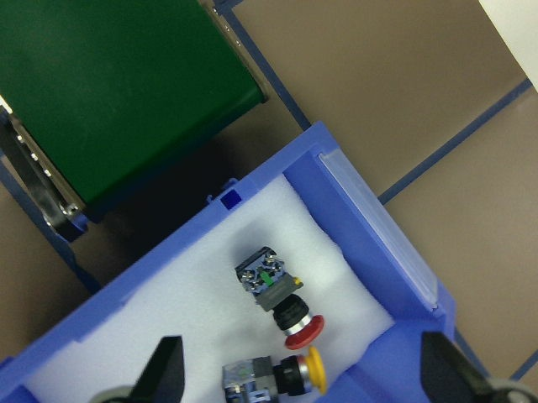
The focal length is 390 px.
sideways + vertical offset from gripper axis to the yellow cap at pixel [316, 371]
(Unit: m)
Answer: It's 0.022 metres right and 0.085 metres down in the gripper's frame.
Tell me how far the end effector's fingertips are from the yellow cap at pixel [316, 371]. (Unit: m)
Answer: Distance is 0.153 metres.
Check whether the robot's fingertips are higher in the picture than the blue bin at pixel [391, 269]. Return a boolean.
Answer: False.
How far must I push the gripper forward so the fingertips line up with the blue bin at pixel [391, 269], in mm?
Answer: 157 millimetres forward.
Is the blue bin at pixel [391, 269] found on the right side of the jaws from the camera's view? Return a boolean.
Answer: True
